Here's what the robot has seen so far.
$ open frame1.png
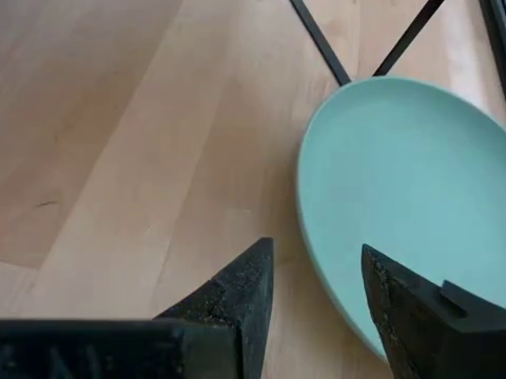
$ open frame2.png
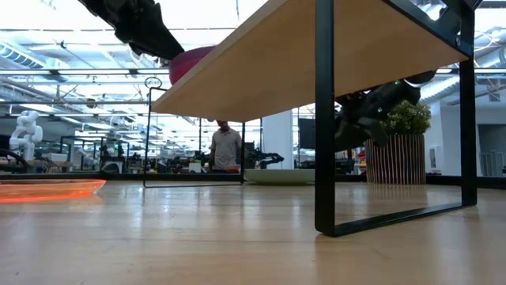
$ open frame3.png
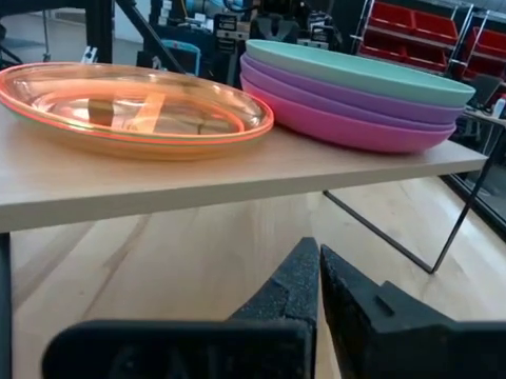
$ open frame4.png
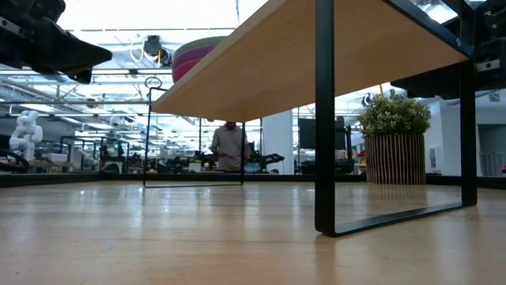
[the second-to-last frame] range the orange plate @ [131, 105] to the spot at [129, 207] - 0.122 m
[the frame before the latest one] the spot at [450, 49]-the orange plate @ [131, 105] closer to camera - the orange plate @ [131, 105]
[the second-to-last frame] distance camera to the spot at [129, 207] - 0.146 m
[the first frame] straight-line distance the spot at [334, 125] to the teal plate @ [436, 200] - 0.082 m
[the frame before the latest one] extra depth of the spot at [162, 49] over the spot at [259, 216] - 0.238 m
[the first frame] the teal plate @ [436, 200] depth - 0.208 m
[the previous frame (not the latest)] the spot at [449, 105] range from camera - 0.222 m
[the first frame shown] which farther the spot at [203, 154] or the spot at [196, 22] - the spot at [196, 22]
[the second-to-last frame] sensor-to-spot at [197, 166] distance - 0.177 m
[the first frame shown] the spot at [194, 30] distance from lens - 0.242 m
